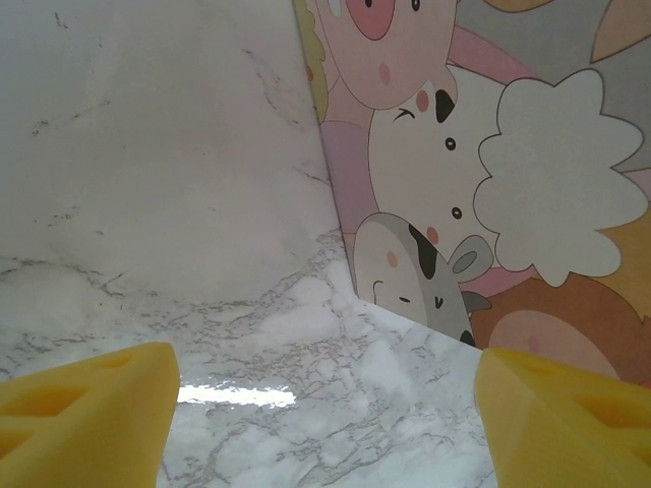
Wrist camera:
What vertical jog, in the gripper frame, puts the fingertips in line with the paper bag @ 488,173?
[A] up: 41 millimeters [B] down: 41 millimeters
A

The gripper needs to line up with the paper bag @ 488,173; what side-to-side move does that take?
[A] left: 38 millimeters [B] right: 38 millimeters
B

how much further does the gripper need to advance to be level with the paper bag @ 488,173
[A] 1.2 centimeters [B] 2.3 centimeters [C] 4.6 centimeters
B

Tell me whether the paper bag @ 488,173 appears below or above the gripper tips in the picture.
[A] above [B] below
A

